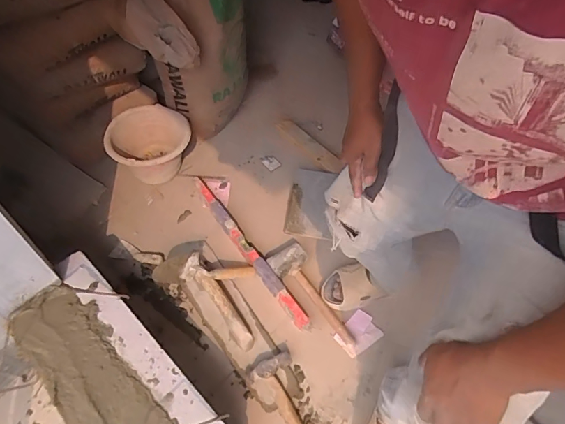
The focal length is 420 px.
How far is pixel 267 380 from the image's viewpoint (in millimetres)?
982

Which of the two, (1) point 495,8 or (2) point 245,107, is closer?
(1) point 495,8

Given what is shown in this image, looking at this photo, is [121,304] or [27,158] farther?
[27,158]

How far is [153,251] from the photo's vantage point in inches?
46.41

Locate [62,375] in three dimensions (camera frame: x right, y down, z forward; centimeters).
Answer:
(-43.4, 32.1, 81.1)

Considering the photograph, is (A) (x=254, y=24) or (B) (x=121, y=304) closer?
(B) (x=121, y=304)

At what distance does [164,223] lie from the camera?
1264mm

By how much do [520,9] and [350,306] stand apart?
38.79 inches

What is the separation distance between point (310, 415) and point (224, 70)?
100.1cm

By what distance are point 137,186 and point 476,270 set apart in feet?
3.58

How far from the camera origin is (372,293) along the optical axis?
1107 mm

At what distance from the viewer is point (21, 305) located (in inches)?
34.15

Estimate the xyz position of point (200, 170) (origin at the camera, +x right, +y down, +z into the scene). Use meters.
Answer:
(-0.277, -0.141, 1.389)

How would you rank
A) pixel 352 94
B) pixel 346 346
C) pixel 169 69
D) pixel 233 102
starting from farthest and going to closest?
pixel 233 102 > pixel 169 69 > pixel 346 346 > pixel 352 94

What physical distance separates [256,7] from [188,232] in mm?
1434

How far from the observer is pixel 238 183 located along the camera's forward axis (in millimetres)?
1379

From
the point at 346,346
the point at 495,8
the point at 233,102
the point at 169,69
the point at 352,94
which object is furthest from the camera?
the point at 233,102

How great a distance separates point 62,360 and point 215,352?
0.37 meters

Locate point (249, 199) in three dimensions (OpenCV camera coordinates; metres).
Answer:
(-0.108, -0.041, 1.343)

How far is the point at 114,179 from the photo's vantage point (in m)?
1.36

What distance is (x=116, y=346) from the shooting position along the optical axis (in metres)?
0.86

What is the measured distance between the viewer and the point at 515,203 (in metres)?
0.40

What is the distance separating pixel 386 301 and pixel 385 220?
1.628 ft
